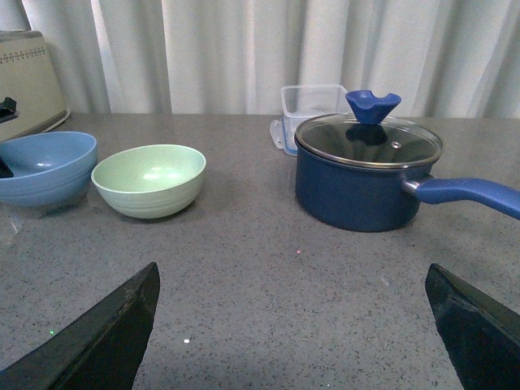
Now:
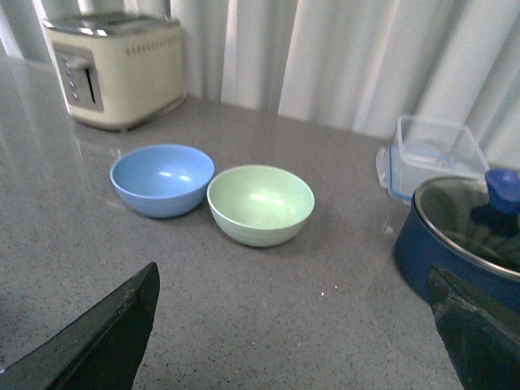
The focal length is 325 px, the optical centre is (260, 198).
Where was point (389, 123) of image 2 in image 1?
[278, 100]
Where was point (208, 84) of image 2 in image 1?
[93, 98]
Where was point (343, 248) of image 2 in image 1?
[247, 202]
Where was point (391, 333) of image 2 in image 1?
[301, 257]
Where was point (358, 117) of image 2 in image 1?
[249, 100]
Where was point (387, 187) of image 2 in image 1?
[283, 147]
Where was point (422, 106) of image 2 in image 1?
[301, 78]
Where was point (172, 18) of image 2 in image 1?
[32, 30]
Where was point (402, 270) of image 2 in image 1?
[304, 206]
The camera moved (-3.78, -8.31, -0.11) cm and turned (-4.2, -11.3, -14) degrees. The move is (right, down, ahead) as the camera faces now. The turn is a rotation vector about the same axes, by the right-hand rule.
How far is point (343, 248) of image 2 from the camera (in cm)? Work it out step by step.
Match in image 1: (247, 202)
Lens distortion: small
Without the rotation = (247, 202) rotated by (4.2, 11.3, 14) degrees = (313, 183)
Parallax in y = 183 - 248 = -65 px
Pixels from centre = 183 - 198 = -15 px
Depth = (focal length * move down - pixels from centre * move ahead) / parallax = (325 * (-8.31) - (-15) * (-0.11)) / (-65) = (-2700.75 - 1.65) / (-65) = -2702.4 / (-65) = 41.6 cm
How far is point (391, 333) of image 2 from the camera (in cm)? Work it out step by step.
Match in image 1: (301, 257)
Lens distortion: small
Without the rotation = (301, 257) rotated by (4.2, 11.3, 14) degrees = (354, 251)
Parallax in y = 251 - 333 = -82 px
Pixels from centre = 251 - 198 = 53 px
Depth = (focal length * move down - pixels from centre * move ahead) / parallax = (325 * (-8.31) - 53 * (-0.11)) / (-82) = (-2700.75 - (-5.83)) / (-82) = -2694.92 / (-82) = 32.9 cm
